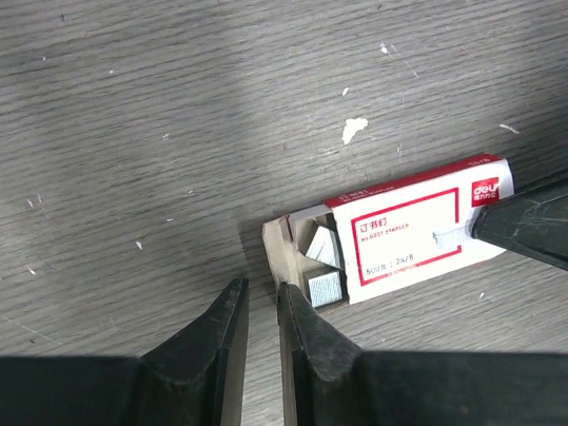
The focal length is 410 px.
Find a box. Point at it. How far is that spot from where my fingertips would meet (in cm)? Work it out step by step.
Where the fingertips would meet: at (261, 289), depth ≈ 14.9 cm
Box: at (402, 230), depth ≈ 14.7 cm
Ahead = object depth - fingertip depth = 14.7 - 14.9 = -0.2 cm
Right of the fingertips ≈ 5.0 cm
Down from the fingertips ≈ -2.1 cm
Distance = √(ahead² + right² + down²) = √((-0.2)² + 5.0² + (-2.1)²) = 5.4 cm
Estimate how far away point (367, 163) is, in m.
0.148
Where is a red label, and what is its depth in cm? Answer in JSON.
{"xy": [484, 190], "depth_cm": 14.8}
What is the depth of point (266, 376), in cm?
16.6
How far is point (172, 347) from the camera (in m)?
0.086
